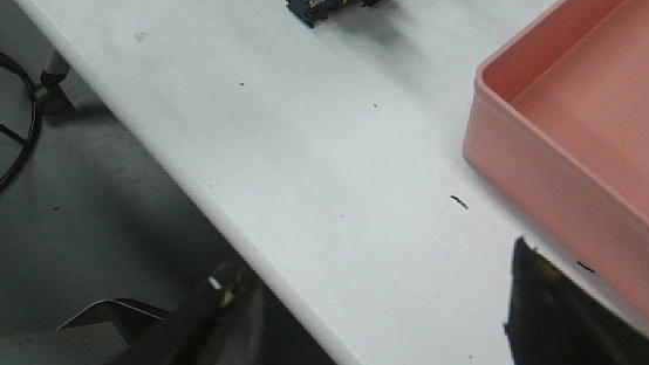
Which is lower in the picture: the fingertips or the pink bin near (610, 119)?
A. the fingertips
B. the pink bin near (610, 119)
A

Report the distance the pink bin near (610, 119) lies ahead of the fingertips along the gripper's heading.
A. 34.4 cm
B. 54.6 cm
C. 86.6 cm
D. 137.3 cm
A

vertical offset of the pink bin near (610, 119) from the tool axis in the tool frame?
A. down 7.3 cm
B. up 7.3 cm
A

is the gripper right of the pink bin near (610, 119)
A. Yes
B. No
B

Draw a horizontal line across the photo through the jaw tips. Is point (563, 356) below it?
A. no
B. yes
B

